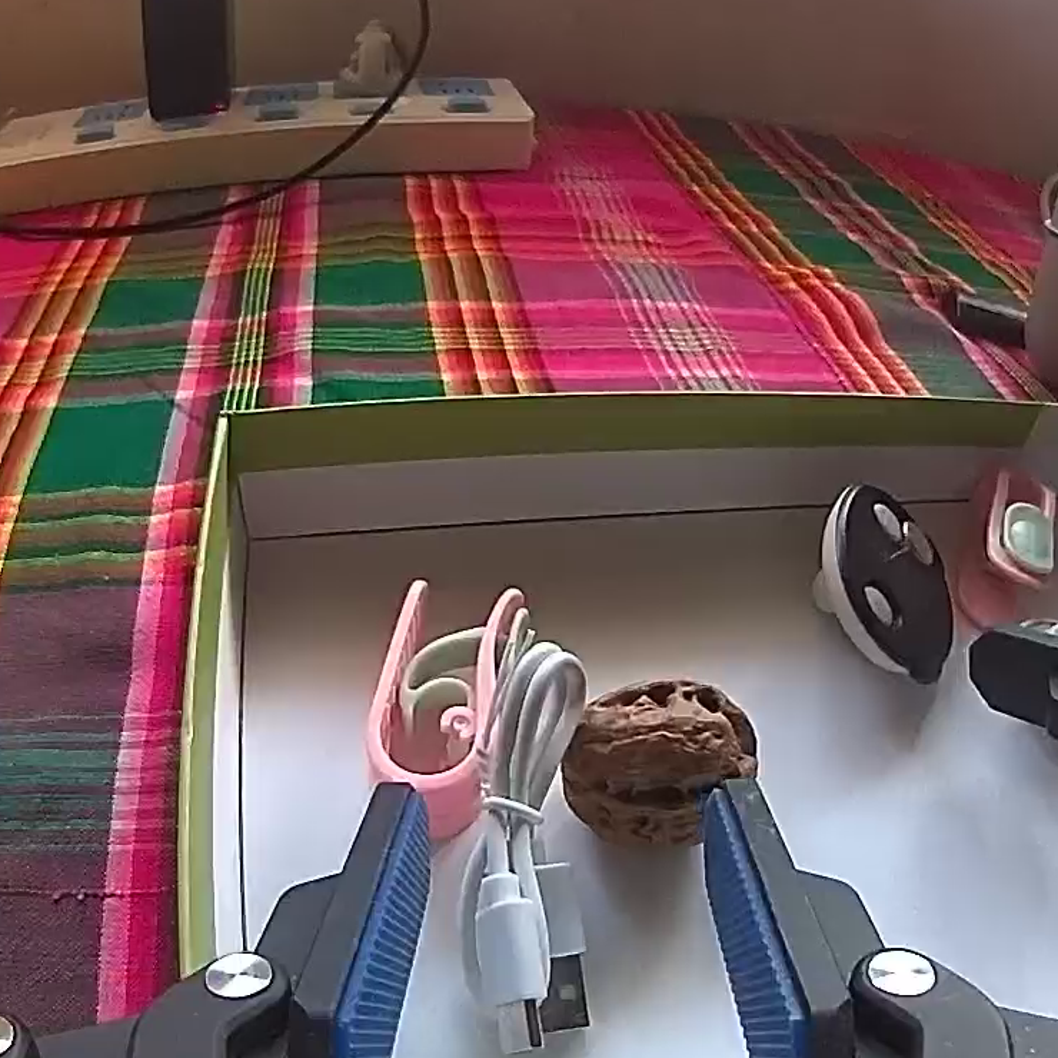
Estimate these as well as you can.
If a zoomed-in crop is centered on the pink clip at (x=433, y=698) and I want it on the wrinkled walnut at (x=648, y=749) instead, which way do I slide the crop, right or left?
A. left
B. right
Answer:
B.
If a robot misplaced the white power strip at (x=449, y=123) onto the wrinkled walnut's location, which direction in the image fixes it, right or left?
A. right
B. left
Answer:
B.
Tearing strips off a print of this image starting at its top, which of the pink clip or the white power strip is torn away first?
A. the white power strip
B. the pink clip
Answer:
A.
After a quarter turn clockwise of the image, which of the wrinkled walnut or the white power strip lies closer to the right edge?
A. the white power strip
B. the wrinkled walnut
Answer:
A.
